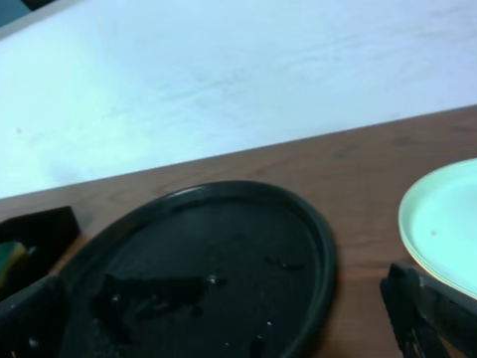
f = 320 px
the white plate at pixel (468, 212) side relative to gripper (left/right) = Right
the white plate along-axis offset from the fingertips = 20 cm
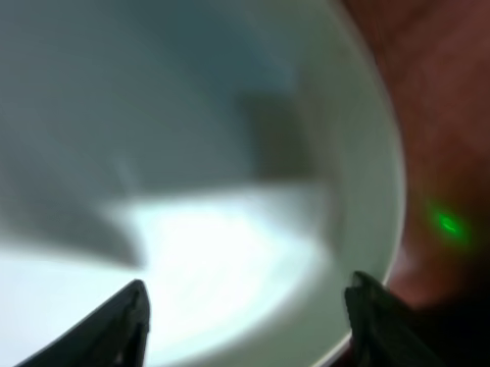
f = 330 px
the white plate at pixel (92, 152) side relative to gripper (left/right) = Left
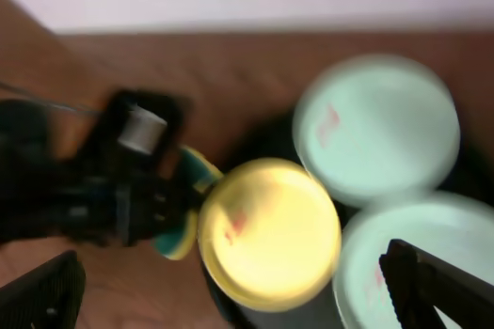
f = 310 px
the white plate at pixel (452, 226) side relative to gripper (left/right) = Right
